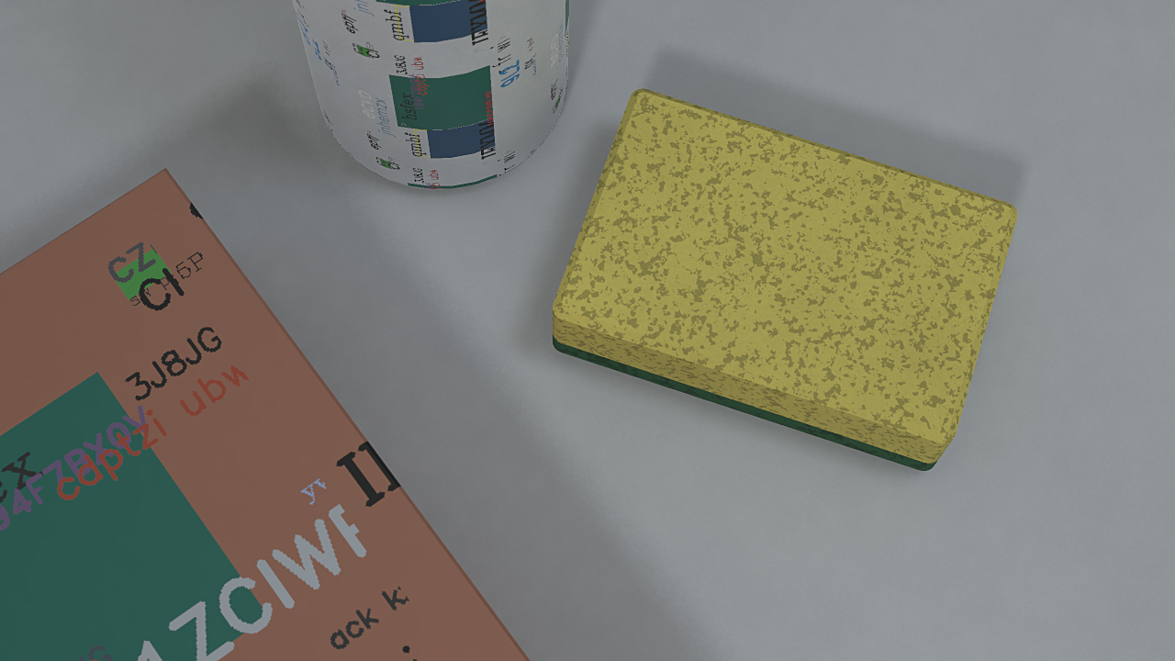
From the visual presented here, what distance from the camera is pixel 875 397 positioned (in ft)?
1.445

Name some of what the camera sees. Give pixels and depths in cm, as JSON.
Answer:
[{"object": "sponge", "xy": [784, 279], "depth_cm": 45.0}]

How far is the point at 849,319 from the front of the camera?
0.447 meters

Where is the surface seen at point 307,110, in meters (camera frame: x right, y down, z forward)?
(-0.074, -0.058, 0.493)

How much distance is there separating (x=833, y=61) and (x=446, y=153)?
0.112 m

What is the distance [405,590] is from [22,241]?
0.513ft

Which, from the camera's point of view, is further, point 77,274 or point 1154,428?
point 1154,428

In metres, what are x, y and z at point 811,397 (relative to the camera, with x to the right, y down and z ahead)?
(0.053, 0.016, 0.441)

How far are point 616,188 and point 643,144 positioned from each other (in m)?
0.014

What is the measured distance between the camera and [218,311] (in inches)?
16.32

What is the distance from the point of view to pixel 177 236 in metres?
0.420

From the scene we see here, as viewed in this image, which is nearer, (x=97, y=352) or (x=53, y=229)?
(x=97, y=352)

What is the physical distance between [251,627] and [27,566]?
0.049m

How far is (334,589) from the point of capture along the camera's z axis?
394 millimetres

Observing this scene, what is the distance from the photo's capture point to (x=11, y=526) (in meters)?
0.397

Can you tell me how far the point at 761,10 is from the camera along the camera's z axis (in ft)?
1.659

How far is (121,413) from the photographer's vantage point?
40.6 cm

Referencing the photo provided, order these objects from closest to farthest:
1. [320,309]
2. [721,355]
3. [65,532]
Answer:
1. [65,532]
2. [721,355]
3. [320,309]
